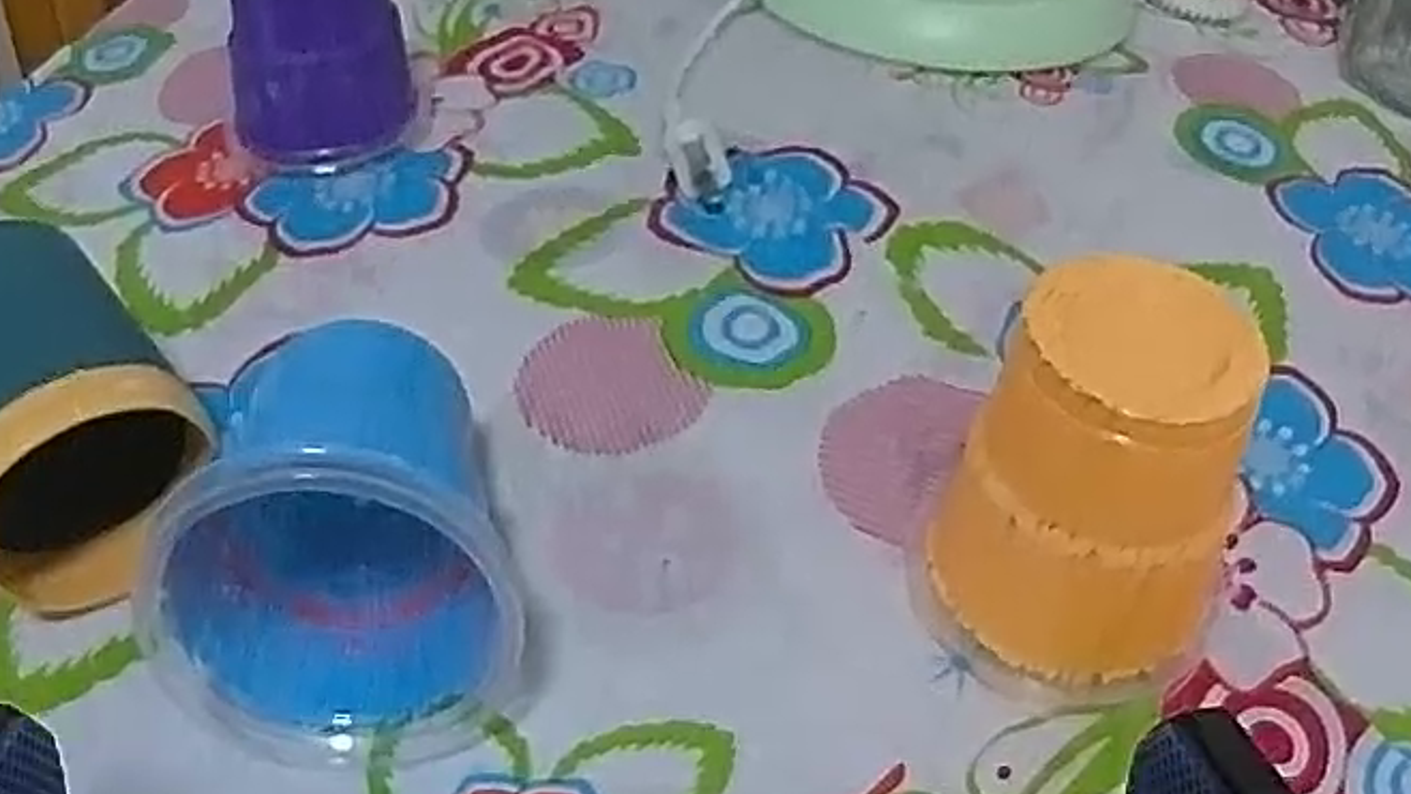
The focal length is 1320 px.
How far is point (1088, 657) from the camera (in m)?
0.261
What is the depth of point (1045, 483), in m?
0.247
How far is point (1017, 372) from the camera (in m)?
0.250
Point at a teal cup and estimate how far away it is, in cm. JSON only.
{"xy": [33, 415], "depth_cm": 26.9}
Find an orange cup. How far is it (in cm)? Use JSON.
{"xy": [1096, 496], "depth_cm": 24.1}
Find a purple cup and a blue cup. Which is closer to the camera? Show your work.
Purple cup: at (312, 37), depth ~ 41.8 cm
Blue cup: at (346, 541), depth ~ 29.3 cm
Compare the depths: 29.3 < 41.8
Closer: blue cup
